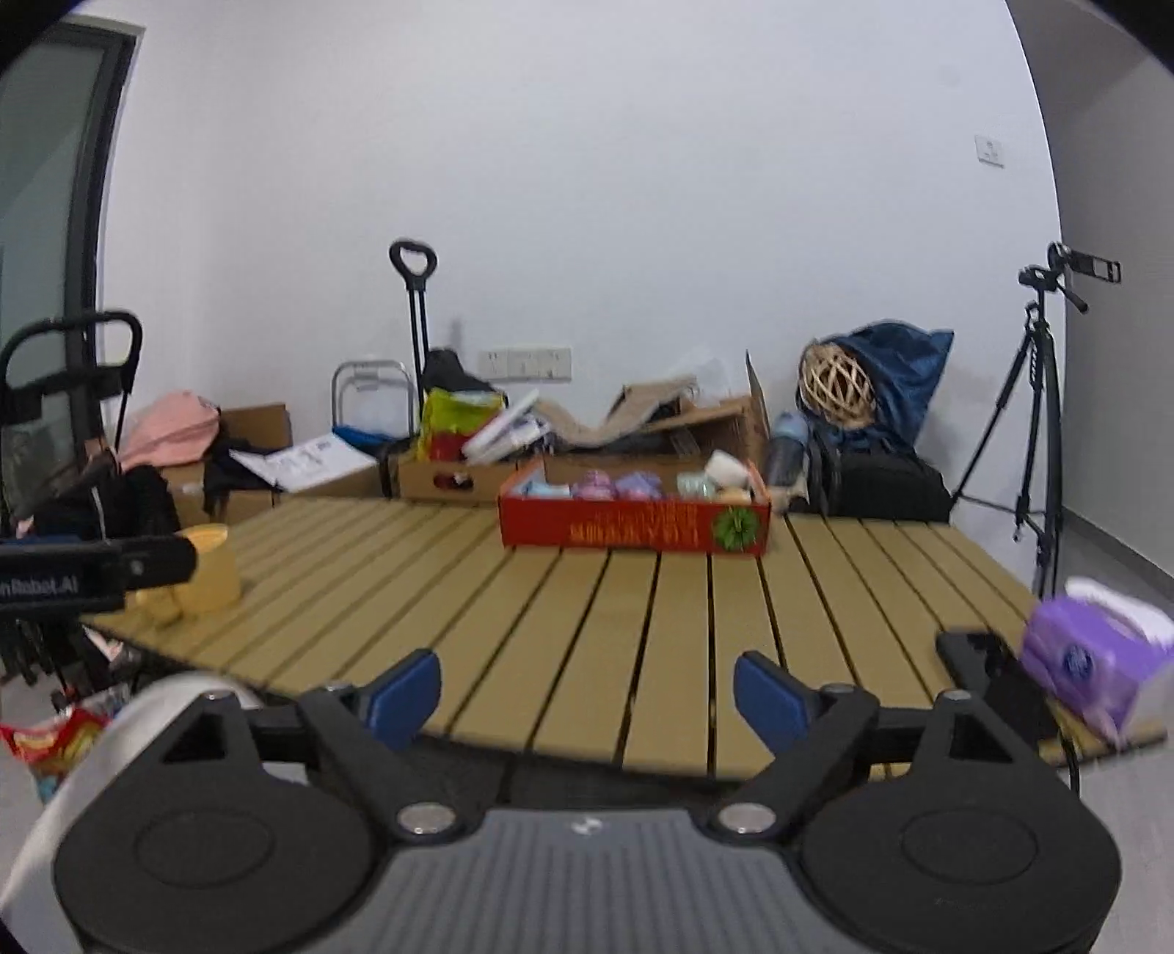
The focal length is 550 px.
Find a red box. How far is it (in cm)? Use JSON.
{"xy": [532, 521], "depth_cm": 65.0}
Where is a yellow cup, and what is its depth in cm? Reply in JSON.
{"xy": [213, 588], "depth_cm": 49.0}
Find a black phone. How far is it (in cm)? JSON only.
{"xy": [984, 667], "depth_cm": 35.1}
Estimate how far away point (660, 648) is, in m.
0.45
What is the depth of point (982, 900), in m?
0.03
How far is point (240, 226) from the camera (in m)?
1.38
